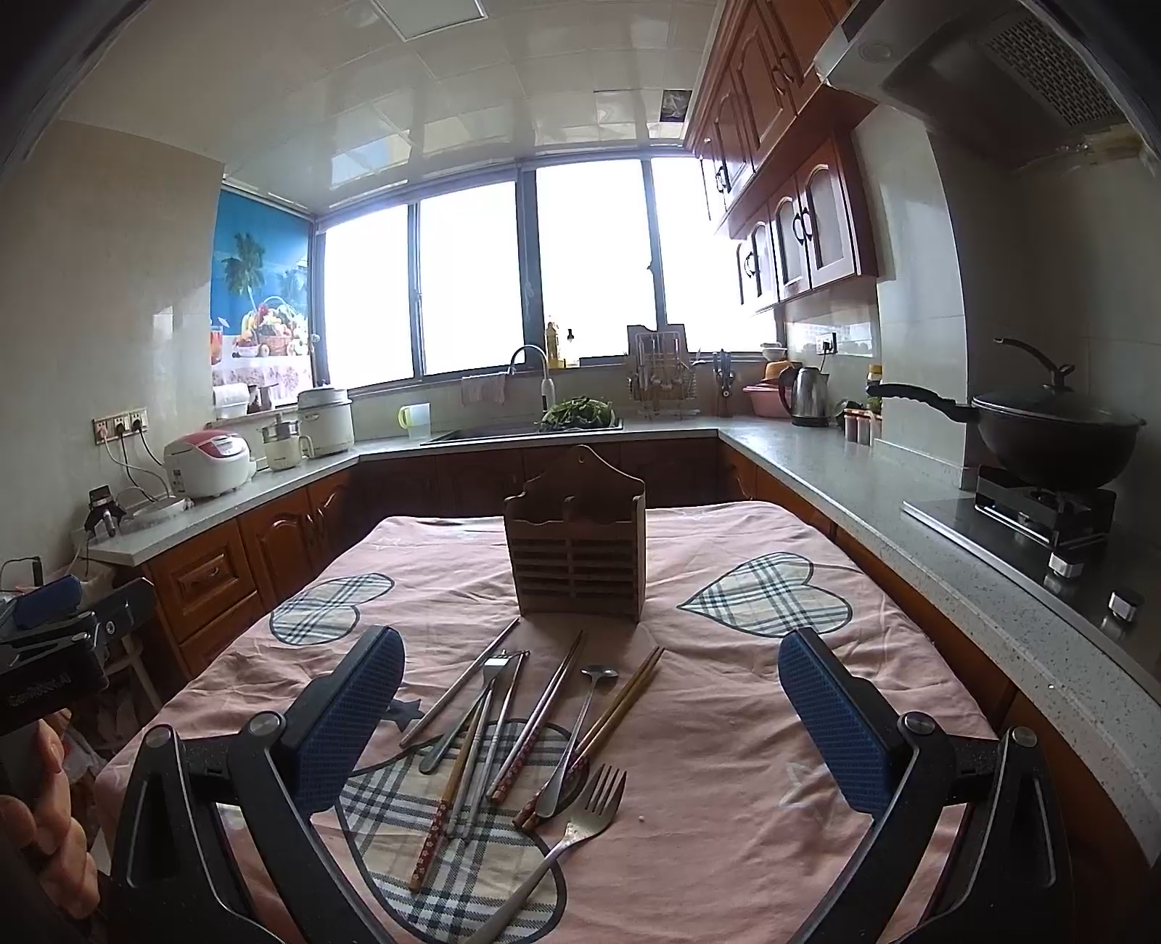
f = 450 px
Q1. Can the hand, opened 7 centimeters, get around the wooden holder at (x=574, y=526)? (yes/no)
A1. No

